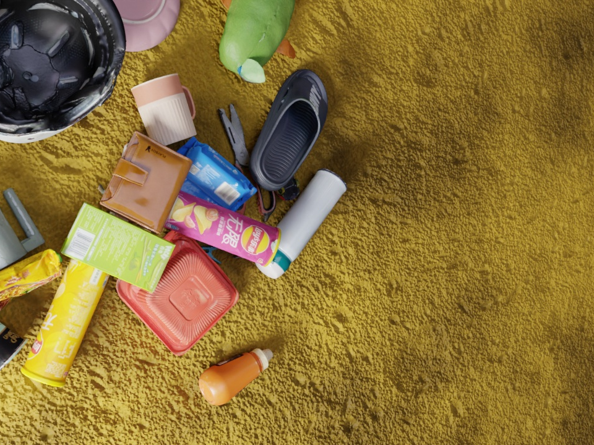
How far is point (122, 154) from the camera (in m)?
0.914
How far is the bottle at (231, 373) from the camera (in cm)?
102.3
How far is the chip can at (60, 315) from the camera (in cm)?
89.7
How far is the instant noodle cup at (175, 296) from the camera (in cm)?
96.6
